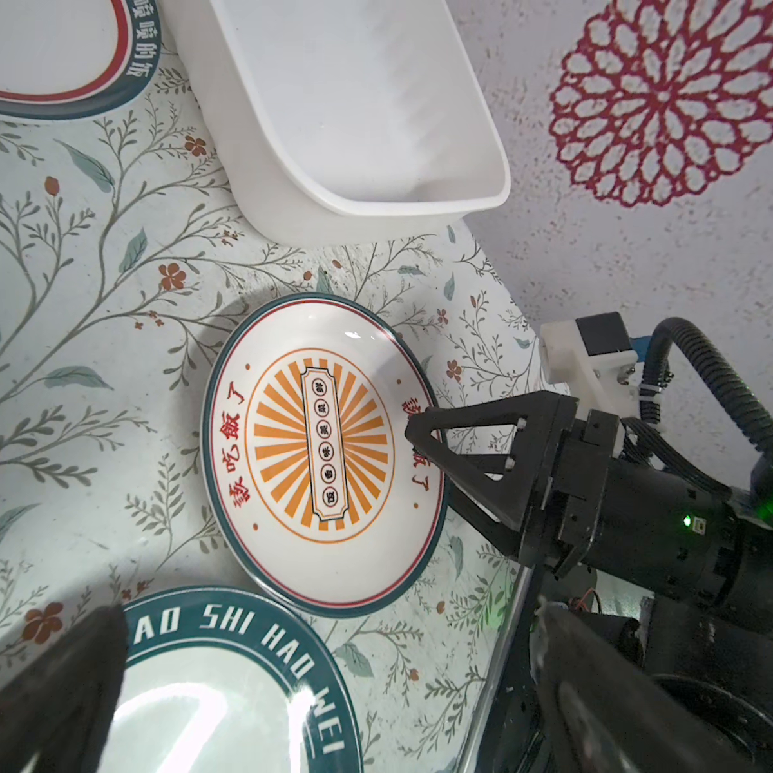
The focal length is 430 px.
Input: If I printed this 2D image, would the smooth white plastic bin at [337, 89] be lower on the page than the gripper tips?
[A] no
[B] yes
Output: A
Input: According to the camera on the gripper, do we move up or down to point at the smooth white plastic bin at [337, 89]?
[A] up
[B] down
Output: A
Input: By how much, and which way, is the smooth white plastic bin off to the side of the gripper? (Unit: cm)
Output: 0.2 centimeters to the right.
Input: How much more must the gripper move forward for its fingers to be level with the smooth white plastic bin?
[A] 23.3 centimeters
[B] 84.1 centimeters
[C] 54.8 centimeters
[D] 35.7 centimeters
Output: D
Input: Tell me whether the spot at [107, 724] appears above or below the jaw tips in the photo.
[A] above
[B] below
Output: B
